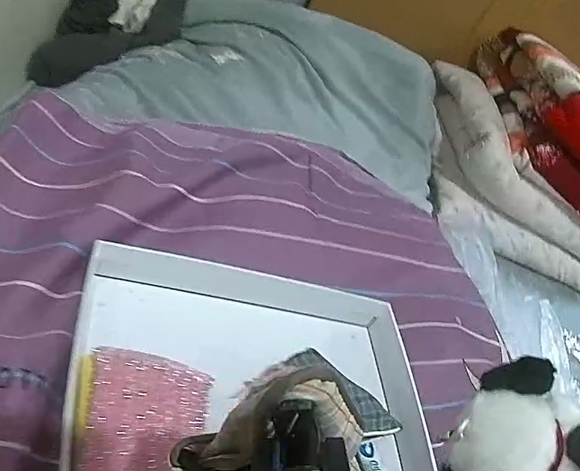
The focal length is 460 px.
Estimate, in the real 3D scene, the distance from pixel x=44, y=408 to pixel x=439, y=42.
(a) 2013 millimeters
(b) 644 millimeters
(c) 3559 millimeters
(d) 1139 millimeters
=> (d)
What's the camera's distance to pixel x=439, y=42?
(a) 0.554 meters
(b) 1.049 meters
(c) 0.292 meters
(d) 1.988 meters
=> (b)
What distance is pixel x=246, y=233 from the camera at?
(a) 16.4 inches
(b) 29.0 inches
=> (a)
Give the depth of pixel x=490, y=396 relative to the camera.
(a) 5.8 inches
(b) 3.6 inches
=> (a)
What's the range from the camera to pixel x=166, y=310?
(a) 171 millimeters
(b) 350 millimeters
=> (b)
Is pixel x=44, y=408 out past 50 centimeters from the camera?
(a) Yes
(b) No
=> (b)
